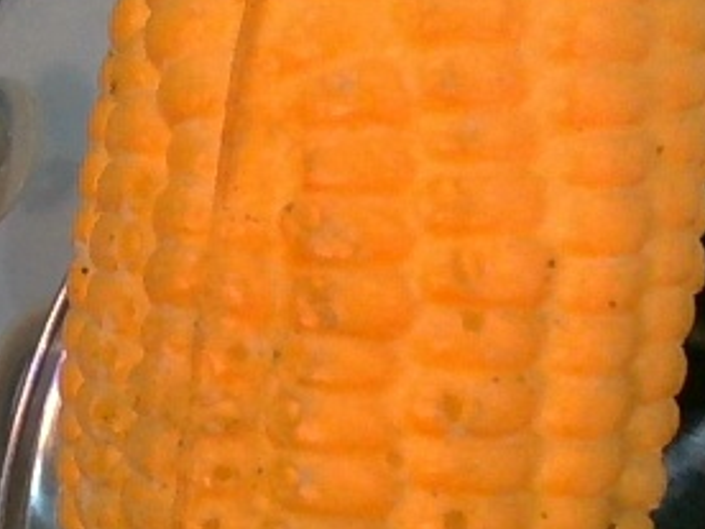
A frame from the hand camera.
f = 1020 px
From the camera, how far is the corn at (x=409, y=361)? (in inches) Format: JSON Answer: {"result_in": 2.6}
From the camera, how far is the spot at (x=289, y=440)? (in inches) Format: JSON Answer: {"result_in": 2.5}
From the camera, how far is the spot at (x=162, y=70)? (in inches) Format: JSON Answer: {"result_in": 2.8}
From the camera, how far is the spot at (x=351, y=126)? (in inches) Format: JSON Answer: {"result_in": 2.6}
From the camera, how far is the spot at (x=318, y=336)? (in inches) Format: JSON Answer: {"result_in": 2.6}
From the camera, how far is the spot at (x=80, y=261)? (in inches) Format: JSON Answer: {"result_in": 3.1}
